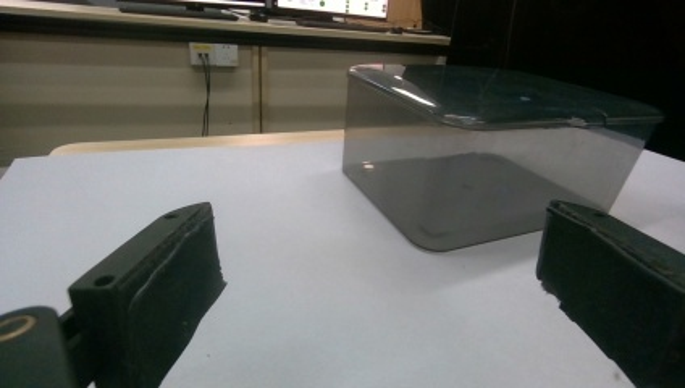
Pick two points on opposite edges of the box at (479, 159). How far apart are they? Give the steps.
Physical size ≈ 25.3 cm
Opposite edges: (345, 152), (630, 169)
Size in the image = √((630 − 345)² + (169 − 152)²) = 286 px
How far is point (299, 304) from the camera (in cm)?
20.3
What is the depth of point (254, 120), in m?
1.513
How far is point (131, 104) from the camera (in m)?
1.280
